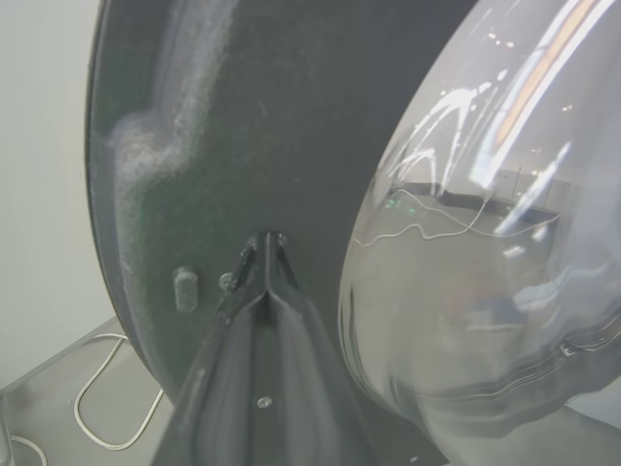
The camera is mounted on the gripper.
1. Estimate how far from the lens the spot at pixel 77,346 is.
Roughly 763 millimetres.
2. Estimate how far from the lens the spot at pixel 64,392 is.
Roughly 667 millimetres.
3. Estimate how far from the lens the spot at pixel 34,309 is.
Roughly 612 millimetres.
4. Estimate how far from the lens the spot at pixel 41,443 is.
Roughly 563 millimetres.
5. Estimate how far from the lens the spot at pixel 20,353 is.
Roughly 617 millimetres.
6. Estimate how far from the lens the spot at pixel 37,435 is.
Roughly 576 millimetres.
7. I want to know how far the spot at pixel 34,309 is from the spot at pixel 77,346.
It's about 202 millimetres.
